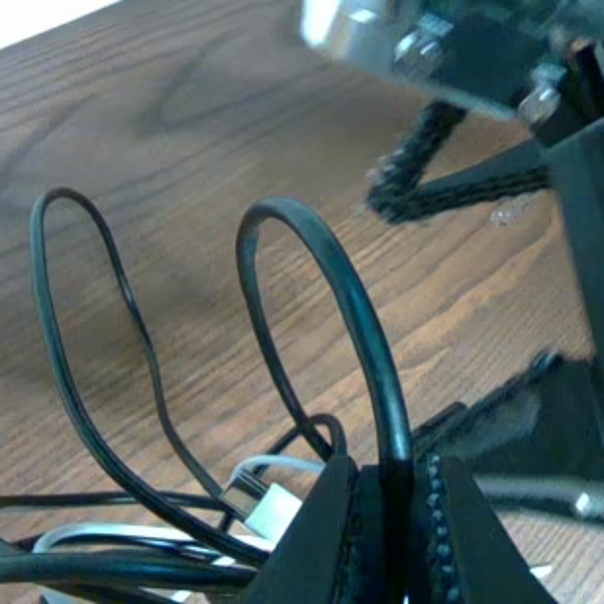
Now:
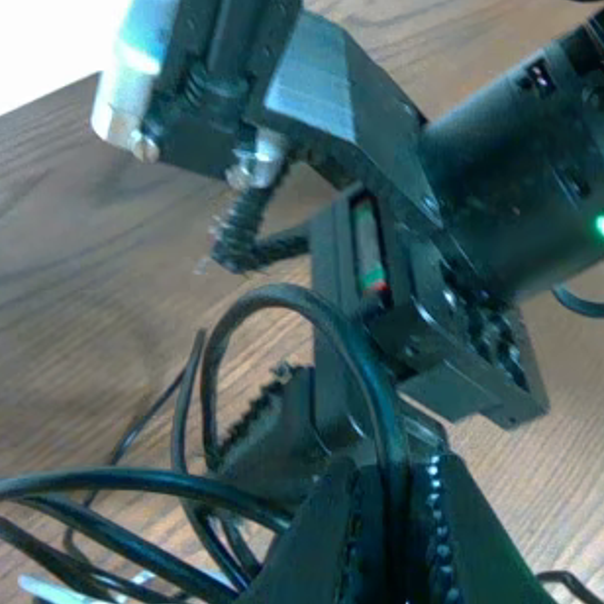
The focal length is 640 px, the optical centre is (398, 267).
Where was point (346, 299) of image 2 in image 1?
moved
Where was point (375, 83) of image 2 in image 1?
moved
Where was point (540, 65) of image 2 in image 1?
moved
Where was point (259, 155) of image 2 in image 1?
moved
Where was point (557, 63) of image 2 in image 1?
moved
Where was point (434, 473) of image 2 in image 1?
on the gripper
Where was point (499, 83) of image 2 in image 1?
moved
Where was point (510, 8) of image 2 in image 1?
out of view
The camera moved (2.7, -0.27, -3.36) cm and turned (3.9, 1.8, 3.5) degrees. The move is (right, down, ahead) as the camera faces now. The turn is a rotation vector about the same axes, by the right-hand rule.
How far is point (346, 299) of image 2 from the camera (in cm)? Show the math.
Same point in image 1: it moved, so can't triangulate
Depth ~ 15.6 cm
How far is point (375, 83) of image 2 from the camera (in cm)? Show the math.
Same point in image 1: it moved, so can't triangulate
Depth ~ 17.8 cm
